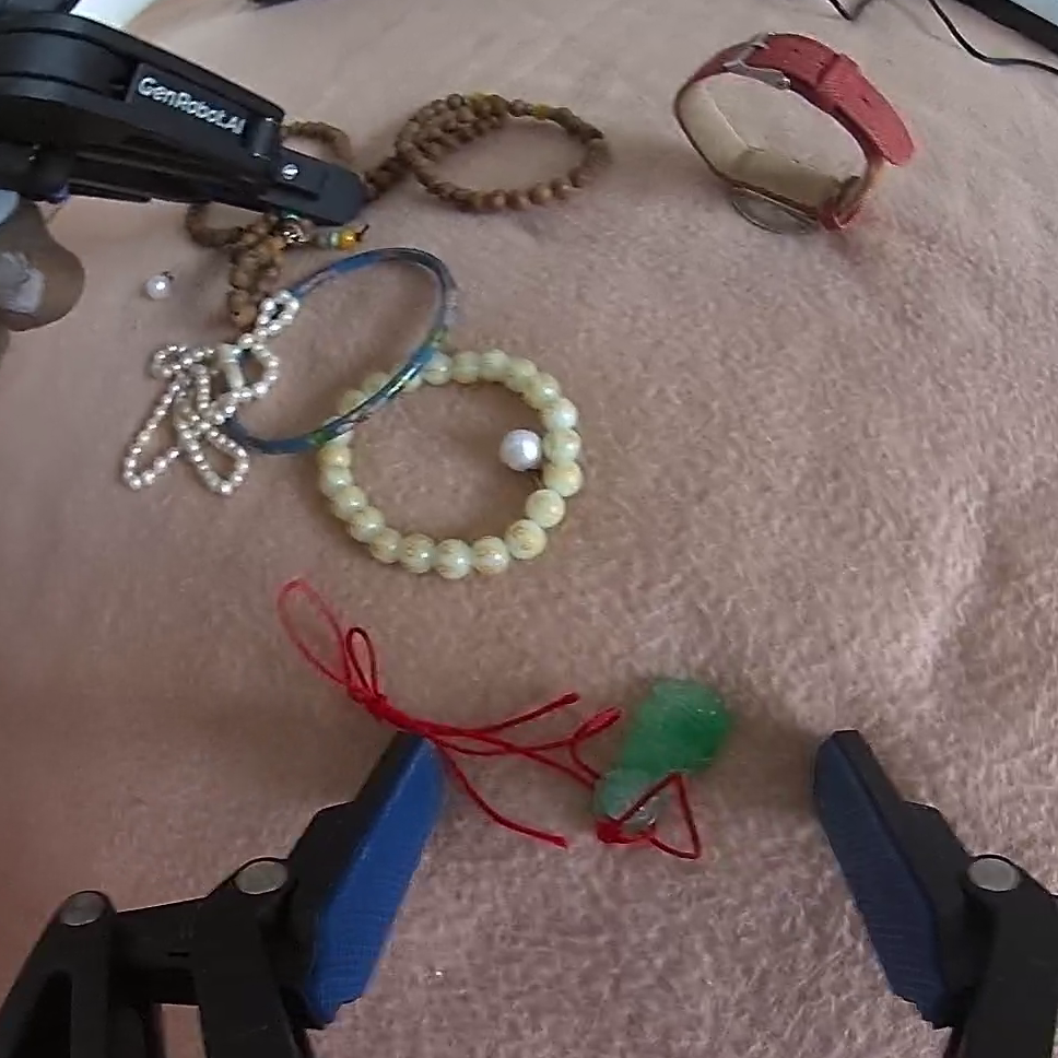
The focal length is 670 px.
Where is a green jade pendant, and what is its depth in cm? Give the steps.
Position in the image: (681, 725)
Edges: (622, 818), (702, 685)
Size in the image = sqrt((702 - 622)**2 + (818 - 685)**2) = 155 px
Real size ~ 2.8 cm
Distance = focal length * real size / size in the image = 670 * 2.8 / 155 = 12.1 cm
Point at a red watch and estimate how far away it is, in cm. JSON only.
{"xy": [778, 191], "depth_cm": 16.7}
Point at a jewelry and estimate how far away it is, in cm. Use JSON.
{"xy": [560, 478], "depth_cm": 13.5}
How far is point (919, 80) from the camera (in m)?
0.210
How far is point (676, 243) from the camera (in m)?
0.166
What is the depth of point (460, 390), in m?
0.150
